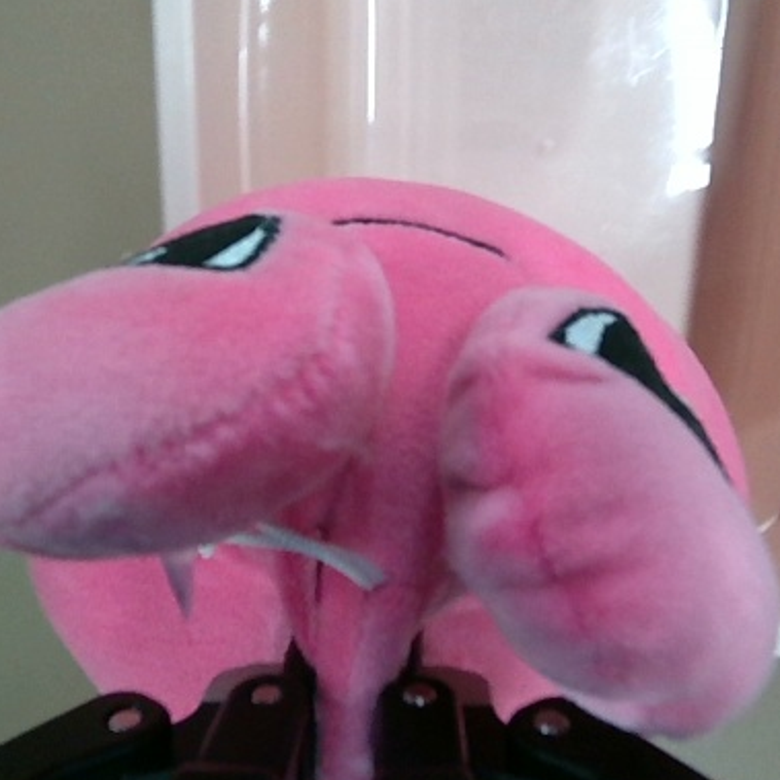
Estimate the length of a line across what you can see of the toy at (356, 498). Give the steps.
True size ≈ 14.0 cm
Edges: (39, 596), (710, 390)
Apparent size = sqrt((710 - 39)^2 + (596 - 390)^2) = 702 px
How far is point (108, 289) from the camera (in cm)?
11.0
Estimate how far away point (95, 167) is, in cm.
39.0
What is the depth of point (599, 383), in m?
0.113
